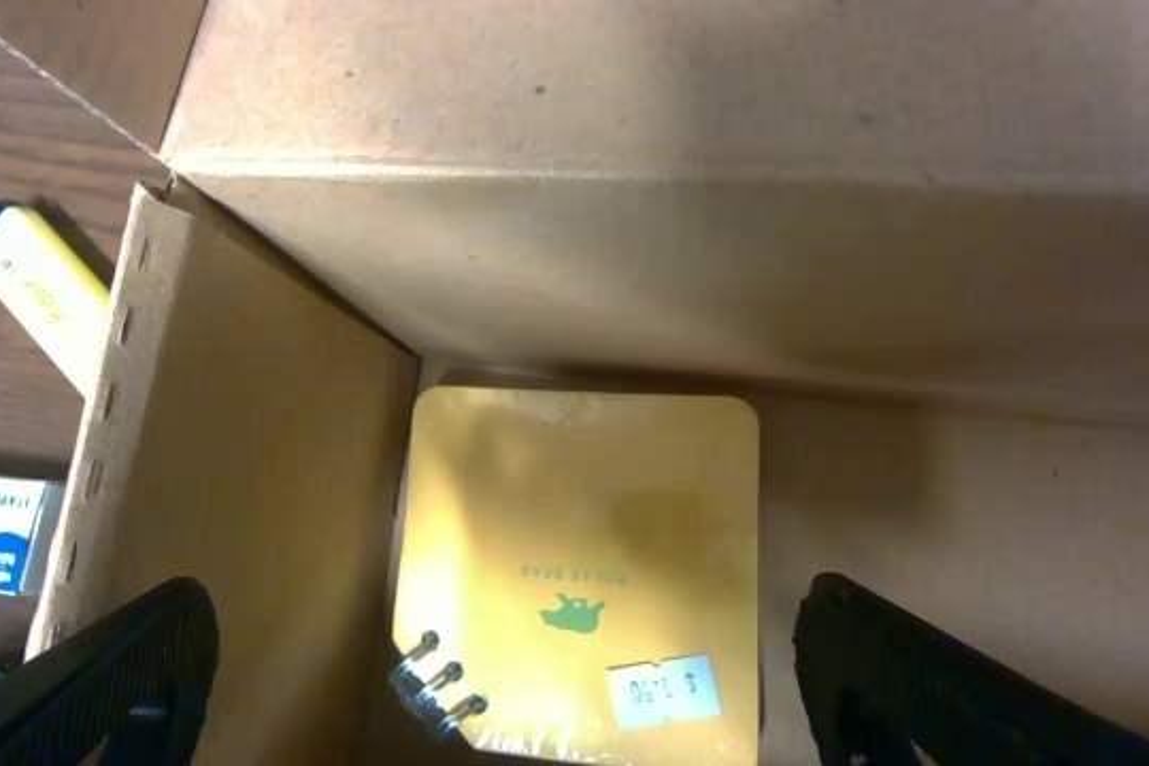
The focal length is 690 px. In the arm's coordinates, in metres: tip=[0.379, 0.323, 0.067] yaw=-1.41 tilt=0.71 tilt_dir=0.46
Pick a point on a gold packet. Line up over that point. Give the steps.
Gold packet: pixel (581, 564)
Spot straight below the gripper: (566, 604)
Offset right in the picture ~ 0.004 m
Offset up in the picture ~ 0.008 m
Picture right, in the arm's axes = (cos(yaw), sin(yaw)) = (cos(-1.41), sin(-1.41)) = (0.160, -0.987)
Picture up, in the arm's axes = (-sin(yaw), cos(yaw)) = (0.987, 0.160)
Move = offset right * picture right + offset up * picture up = 0.004 * (0.160, -0.987) + 0.008 * (0.987, 0.160) = (0.009, -0.003) m
New position = tip + move = (0.379, 0.323) + (0.009, -0.003) = (0.388, 0.320) m
Length of the move = sqrt(0.009**2 + (-0.003)**2) = 0.009 m
Lined up before the move (within 0.02 m)? 0.009 < 0.02, so yes
